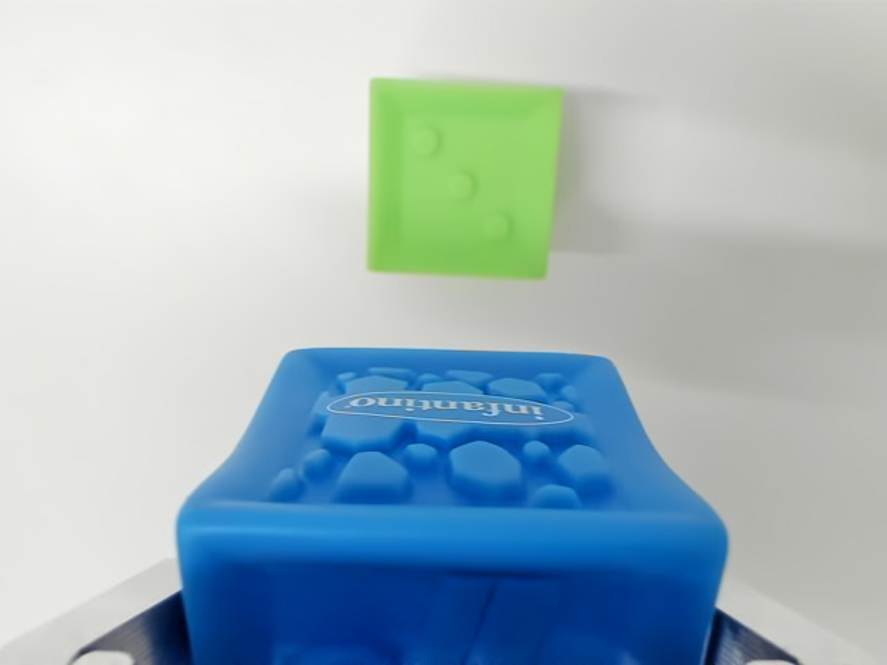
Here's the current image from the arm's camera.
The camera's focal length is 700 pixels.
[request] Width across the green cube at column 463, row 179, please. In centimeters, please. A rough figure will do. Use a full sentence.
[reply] A grasp on the green cube at column 463, row 179 requires a jaw opening of about 5 cm.
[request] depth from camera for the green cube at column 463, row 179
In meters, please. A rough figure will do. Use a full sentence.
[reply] The depth of the green cube at column 463, row 179 is 0.20 m.
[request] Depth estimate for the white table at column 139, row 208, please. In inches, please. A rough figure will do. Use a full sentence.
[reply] In camera coordinates, the white table at column 139, row 208 has a depth of 10 in.
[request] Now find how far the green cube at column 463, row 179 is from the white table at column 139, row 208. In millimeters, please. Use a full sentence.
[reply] The segment joining the white table at column 139, row 208 and the green cube at column 463, row 179 has a length of 126 mm.
